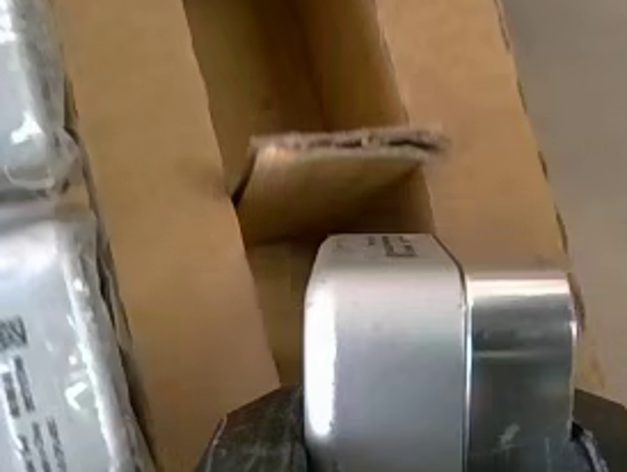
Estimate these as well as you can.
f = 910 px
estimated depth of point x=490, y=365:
7.8 cm
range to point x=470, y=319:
7.8 cm
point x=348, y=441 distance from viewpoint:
7.8 cm
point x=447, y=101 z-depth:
12.2 cm
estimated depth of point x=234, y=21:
14.9 cm
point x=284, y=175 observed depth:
11.5 cm
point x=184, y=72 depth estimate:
11.8 cm
